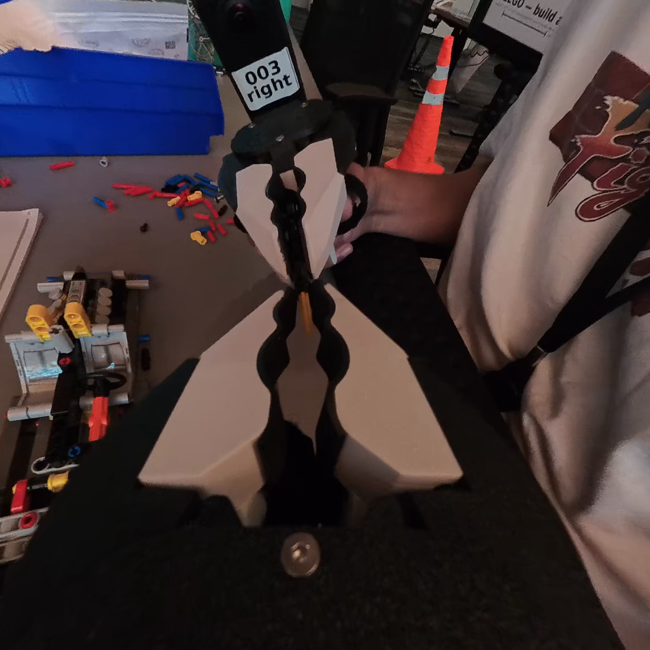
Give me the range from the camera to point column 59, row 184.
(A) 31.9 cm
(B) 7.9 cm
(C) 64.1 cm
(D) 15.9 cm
(A) 31.9 cm
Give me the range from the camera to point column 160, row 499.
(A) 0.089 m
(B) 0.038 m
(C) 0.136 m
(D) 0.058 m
(D) 0.058 m
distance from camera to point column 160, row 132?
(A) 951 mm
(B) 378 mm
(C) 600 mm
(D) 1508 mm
(B) 378 mm
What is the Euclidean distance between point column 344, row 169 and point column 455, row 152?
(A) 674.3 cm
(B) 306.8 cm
(B) 306.8 cm
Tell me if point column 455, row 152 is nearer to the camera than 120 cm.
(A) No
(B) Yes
(A) No
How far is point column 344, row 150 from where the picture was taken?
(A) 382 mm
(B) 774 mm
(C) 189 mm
(C) 189 mm
